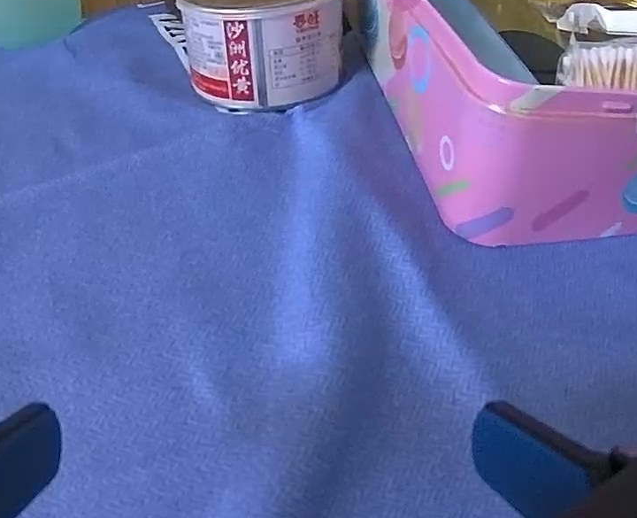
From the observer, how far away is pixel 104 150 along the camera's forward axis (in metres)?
0.297

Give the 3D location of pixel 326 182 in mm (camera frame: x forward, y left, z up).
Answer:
(274, -3, 32)

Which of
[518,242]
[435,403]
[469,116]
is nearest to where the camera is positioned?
[435,403]

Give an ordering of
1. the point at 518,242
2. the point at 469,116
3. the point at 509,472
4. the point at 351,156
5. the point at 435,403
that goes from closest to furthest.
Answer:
the point at 509,472, the point at 435,403, the point at 469,116, the point at 518,242, the point at 351,156

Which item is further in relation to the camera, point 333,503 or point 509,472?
point 333,503

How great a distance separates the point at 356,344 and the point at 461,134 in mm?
84

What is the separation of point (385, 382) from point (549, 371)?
0.057 meters

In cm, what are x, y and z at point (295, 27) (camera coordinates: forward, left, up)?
(29.8, 1.0, 10.9)

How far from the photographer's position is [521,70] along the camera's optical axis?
0.280 m

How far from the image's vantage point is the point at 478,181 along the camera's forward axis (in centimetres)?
23.4

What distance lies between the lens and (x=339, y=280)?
23.5cm

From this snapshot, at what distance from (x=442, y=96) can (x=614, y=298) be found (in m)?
0.101

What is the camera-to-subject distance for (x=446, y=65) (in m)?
0.231

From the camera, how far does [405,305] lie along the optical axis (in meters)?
0.229

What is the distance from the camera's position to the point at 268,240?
0.251 meters

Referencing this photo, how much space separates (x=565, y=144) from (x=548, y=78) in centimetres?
10.3

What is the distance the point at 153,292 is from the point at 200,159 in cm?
8.1

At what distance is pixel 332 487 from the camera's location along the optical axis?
17.9cm

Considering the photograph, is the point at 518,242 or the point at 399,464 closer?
the point at 399,464

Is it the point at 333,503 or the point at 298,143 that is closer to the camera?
the point at 333,503

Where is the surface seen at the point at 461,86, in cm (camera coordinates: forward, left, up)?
(22.1, -5.0, 6.0)

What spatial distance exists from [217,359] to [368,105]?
16.4cm

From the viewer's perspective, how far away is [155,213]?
10.36 inches
